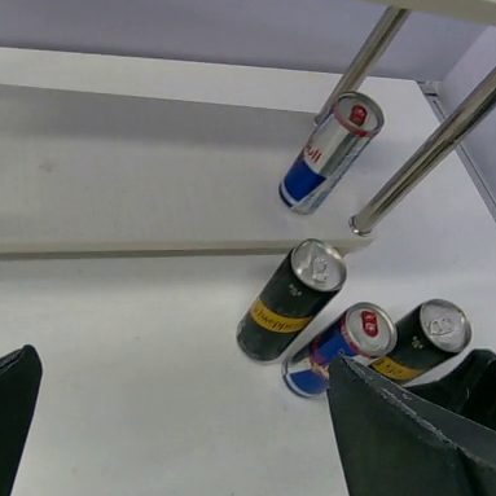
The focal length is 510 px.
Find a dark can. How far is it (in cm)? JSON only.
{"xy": [310, 275], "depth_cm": 43.6}
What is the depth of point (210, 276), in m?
0.583
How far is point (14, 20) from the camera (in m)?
0.621
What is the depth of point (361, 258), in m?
0.666
